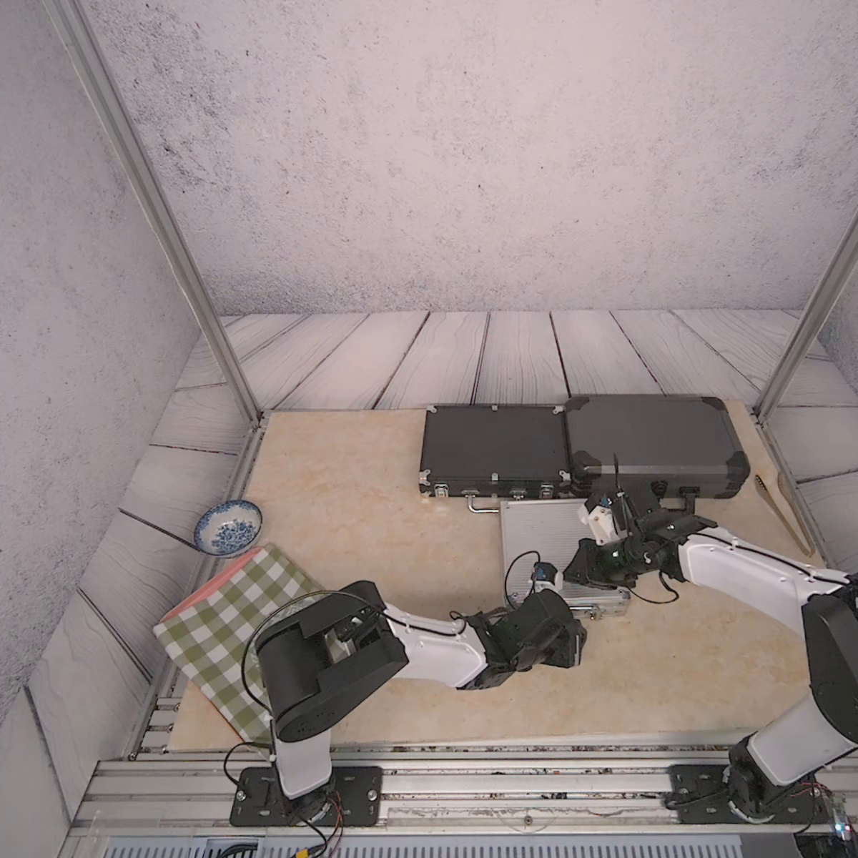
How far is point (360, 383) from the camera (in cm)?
122.1
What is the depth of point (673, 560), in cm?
65.5
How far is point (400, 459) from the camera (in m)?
1.151
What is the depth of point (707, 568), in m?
0.611
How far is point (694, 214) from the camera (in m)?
0.931
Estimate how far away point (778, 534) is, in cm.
103.6
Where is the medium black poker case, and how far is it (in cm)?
(483, 455), 107.8 cm
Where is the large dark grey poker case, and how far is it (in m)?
(638, 440), 1.093 m
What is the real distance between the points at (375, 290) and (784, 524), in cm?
90.2
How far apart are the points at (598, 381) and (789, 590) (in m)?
0.764
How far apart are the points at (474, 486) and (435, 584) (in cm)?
20.8
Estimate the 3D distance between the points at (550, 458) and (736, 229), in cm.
52.6
